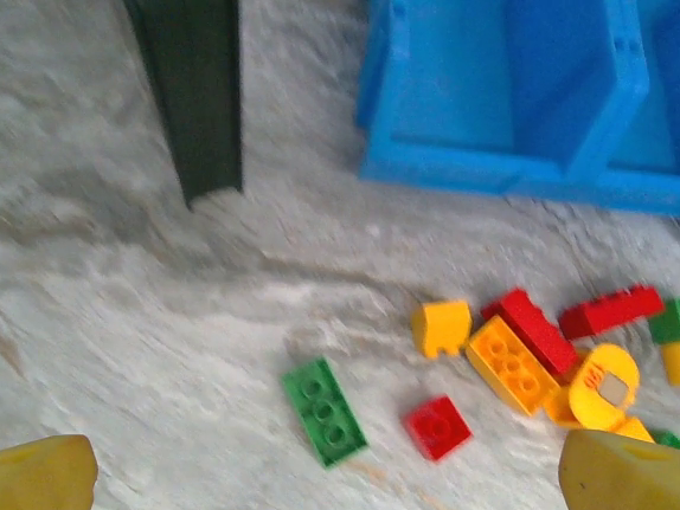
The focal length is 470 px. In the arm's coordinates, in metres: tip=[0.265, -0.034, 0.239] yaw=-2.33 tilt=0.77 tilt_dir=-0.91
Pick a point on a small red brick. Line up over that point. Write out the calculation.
Small red brick: pixel (438, 426)
Going straight down, the gripper lands at: (276, 441)
Error right in the picture ≈ 0.104 m
Error up in the picture ≈ 0.009 m
Picture right, in the arm's axes = (cos(yaw), sin(yaw)) = (cos(-2.33), sin(-2.33)) = (-0.688, -0.725)
Picture up, in the arm's axes = (-sin(yaw), cos(yaw)) = (0.725, -0.688)
Move = error right * picture right + error up * picture up = 0.104 * (-0.688, -0.725) + 0.009 * (0.725, -0.688) = (-0.065, -0.082) m
Target = tip + move = (0.265, -0.034) + (-0.065, -0.082) = (0.200, -0.116) m
Distance to move = sqrt((-0.065)^2 + (-0.082)^2) = 0.105 m
Already lined up (within 0.02 m)? 0.105 >= 0.02, so no
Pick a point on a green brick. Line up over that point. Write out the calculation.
Green brick: pixel (325, 411)
Going straight down, the gripper lands at: (276, 441)
Error right in the picture ≈ 0.029 m
Error up in the picture ≈ 0.019 m
Picture right, in the arm's axes = (cos(yaw), sin(yaw)) = (cos(-2.33), sin(-2.33)) = (-0.688, -0.725)
Picture up, in the arm's axes = (-sin(yaw), cos(yaw)) = (0.725, -0.688)
Move = error right * picture right + error up * picture up = 0.029 * (-0.688, -0.725) + 0.019 * (0.725, -0.688) = (-0.006, -0.034) m
Target = tip + move = (0.265, -0.034) + (-0.006, -0.034) = (0.259, -0.068) m
Distance to move = sqrt((-0.006)^2 + (-0.034)^2) = 0.035 m
Already lined up (within 0.02 m)? 0.035 >= 0.02, so no
